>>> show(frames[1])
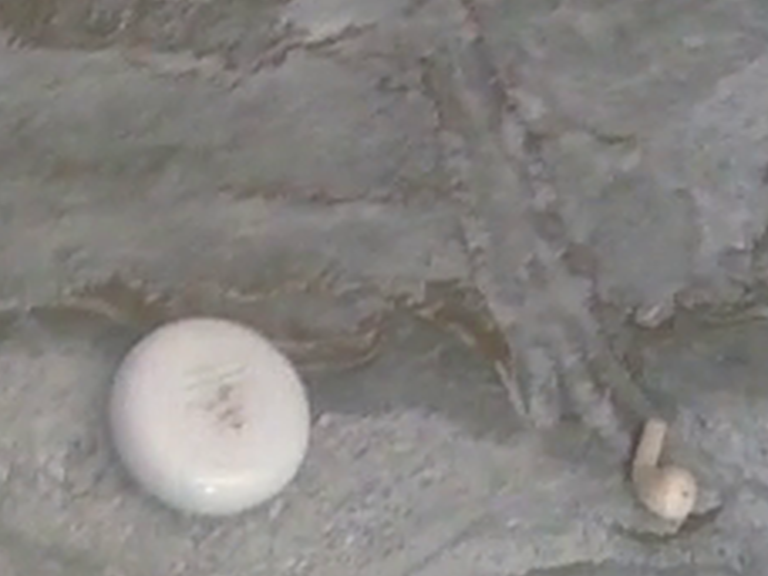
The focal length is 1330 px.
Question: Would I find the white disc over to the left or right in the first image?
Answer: left

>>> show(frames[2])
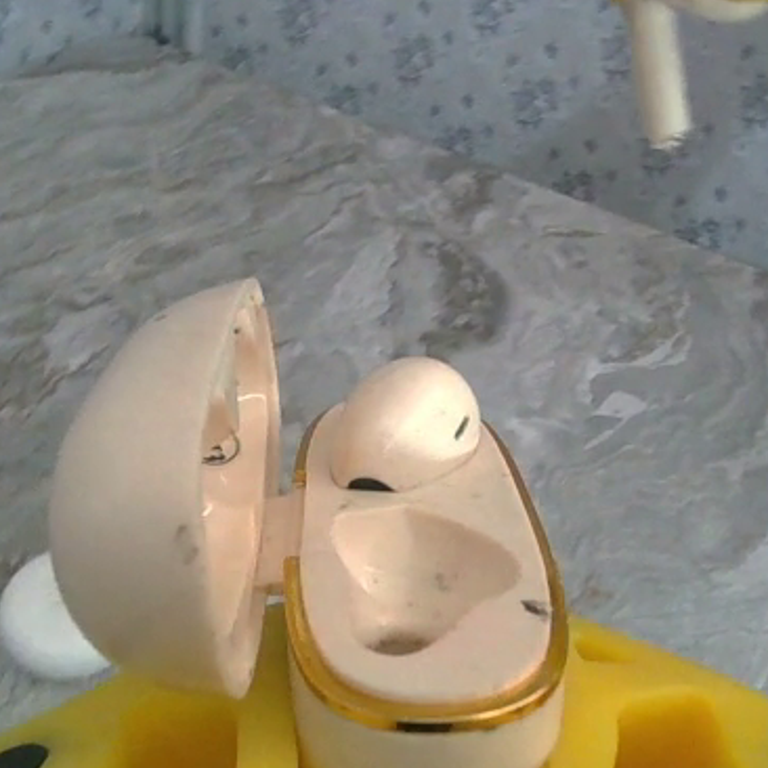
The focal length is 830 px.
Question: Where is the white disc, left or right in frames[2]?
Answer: left

